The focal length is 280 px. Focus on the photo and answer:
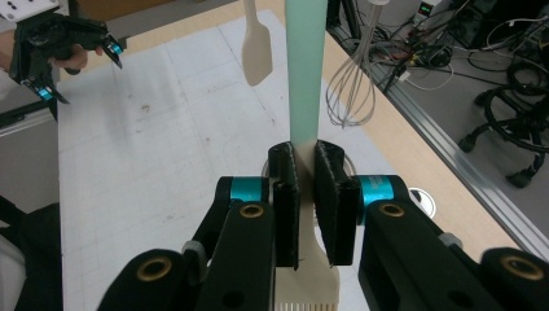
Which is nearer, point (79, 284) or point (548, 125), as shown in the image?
point (79, 284)

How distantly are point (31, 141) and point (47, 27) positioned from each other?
1261mm

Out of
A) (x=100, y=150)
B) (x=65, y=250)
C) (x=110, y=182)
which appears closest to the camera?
(x=65, y=250)

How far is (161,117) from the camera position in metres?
0.527

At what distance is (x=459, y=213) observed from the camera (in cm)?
41.0

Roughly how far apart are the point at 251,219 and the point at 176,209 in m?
0.399

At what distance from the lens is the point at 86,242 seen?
41.6 cm

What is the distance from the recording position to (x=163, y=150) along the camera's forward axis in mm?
488

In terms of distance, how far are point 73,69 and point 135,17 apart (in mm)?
1579

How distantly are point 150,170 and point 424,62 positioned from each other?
1359 mm

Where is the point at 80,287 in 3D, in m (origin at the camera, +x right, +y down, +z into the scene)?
(-0.266, 0.182, 0.384)

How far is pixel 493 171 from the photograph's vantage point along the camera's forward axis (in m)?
1.066

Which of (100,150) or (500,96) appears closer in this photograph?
(100,150)

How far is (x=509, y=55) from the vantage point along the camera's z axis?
133.5 cm

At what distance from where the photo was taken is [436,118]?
3.979ft

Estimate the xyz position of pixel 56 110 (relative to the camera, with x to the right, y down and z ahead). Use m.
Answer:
(-0.452, -0.092, 0.579)

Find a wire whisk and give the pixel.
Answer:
(352, 91)

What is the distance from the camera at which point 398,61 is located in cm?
137.5
